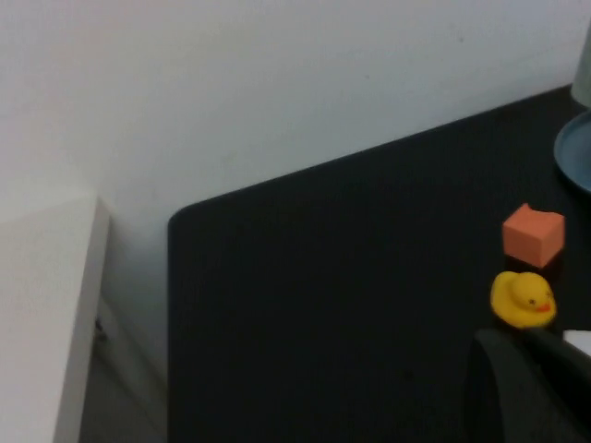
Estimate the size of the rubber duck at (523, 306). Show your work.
Real size ≈ 4.7 cm
Opposite edges: (523, 272), (523, 328)
Size in pixels = 328 - 272 = 56 px
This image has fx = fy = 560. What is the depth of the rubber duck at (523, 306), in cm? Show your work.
Distance = focal length * real size / size in pixels = 560 * 4.7 / 56 = 47.0 cm
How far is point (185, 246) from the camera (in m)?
0.720
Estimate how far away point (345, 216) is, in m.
0.685
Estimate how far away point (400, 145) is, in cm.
78.6
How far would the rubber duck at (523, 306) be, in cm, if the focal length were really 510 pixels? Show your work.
Distance = focal length * real size / size in pixels = 510 * 4.7 / 56 = 42.8 cm
